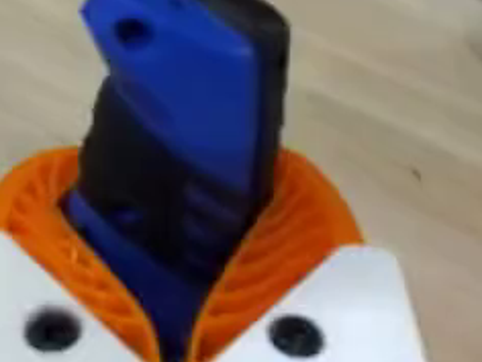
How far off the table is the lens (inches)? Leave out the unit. 19.7
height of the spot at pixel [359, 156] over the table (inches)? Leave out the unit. 0.0
